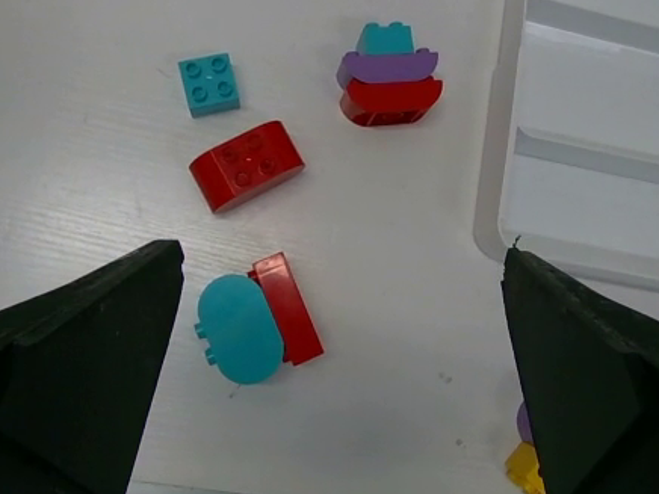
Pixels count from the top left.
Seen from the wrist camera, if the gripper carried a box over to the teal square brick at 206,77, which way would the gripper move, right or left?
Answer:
left
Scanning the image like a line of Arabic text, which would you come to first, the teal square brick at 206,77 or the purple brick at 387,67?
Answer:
the purple brick
